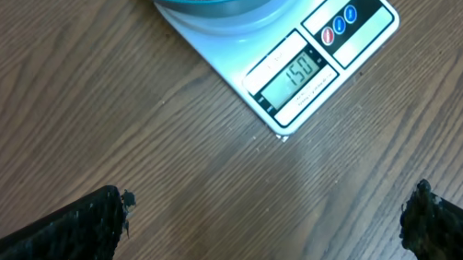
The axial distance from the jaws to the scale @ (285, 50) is eighteen centimetres.
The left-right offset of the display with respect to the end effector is three centimetres right.
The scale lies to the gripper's right.
